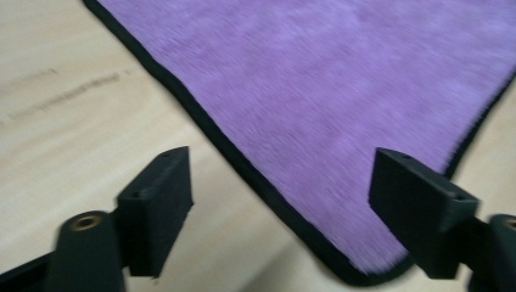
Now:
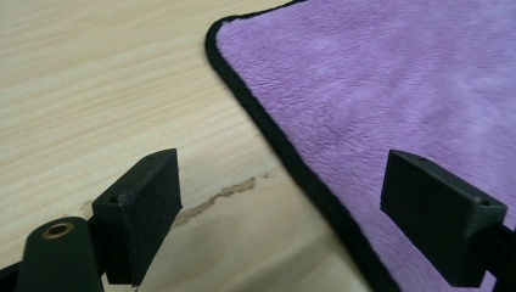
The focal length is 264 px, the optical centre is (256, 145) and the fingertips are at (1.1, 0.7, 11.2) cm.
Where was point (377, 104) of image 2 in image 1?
[215, 25]
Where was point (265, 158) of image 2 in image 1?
[125, 60]
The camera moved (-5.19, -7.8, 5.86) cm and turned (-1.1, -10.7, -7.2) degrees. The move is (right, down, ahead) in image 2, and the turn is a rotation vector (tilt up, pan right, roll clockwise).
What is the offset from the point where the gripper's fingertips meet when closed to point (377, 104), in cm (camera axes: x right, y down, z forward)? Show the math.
Match in image 1: (215, 25)
Lens distortion: small
Corrected for the turn = (215, 25) rotated by (1.1, 10.7, 7.2) degrees = (280, 18)
Shift in x = 280 - 377 = -97 px
Pixels from centre = 280 - 256 = 24 px
Depth = (focal length * move right - pixels from centre * move ahead) / shift = (264 * (-5.19) - 24 * 5.86) / (-97) = (-1370.16 - 140.64) / (-97) = -1510.8 / (-97) = 15.6 cm
Right of the camera = (x - centre x) * depth / focal length = (377 - 256) * 15.6 / 264 = 7.1 cm
Down from the camera = (y - centre y) * depth / focal length = (104 - 145) * 15.6 / 264 = -2.4 cm
From the fingertips = (right, down, depth) - fingertips = (7.1, -2.4, 15.6) - (1.1, 0.7, 11.2) = (6.0, -3.1, 4.4) cm
Is that point where the fingertips would close? no
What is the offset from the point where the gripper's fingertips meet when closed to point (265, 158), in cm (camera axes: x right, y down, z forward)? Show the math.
Match in image 1: (125, 60)
Lens distortion: small
Corrected for the turn = (125, 60) rotated by (1.1, 10.7, 7.2) degrees = (192, 48)
Shift in y = 48 - 158 = -110 px
Pixels from centre = 48 - 145 = -97 px
Depth = (focal length * move down - pixels from centre * move ahead) / shift = (264 * (-7.8) - (-97) * 5.86) / (-110) = (-2059.2 - (-568.42)) / (-110) = -1490.78 / (-110) = 13.6 cm
Right of the camera = (x - centre x) * depth / focal length = (265 - 256) * 13.6 / 264 = 0.5 cm
Down from the camera = (y - centre y) * depth / focal length = (158 - 145) * 13.6 / 264 = 0.7 cm
From the fingertips = (right, down, depth) - fingertips = (0.5, 0.7, 13.6) - (1.1, 0.7, 11.2) = (-0.6, 0.0, 2.4) cm
Is that point where the fingertips would close? no
